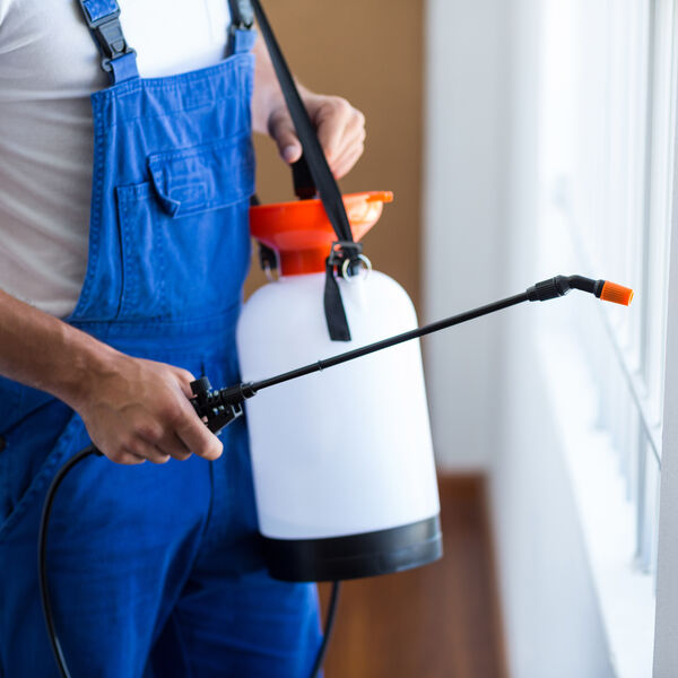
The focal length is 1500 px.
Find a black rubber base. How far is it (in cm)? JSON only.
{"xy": [354, 554], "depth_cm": 163.7}
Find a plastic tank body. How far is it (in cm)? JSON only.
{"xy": [339, 432], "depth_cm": 163.0}
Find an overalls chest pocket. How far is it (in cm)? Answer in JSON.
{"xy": [188, 232], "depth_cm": 167.4}
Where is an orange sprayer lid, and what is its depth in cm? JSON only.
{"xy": [311, 228], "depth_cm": 166.8}
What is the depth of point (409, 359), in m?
1.66
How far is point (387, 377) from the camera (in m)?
1.64
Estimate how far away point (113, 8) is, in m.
1.56
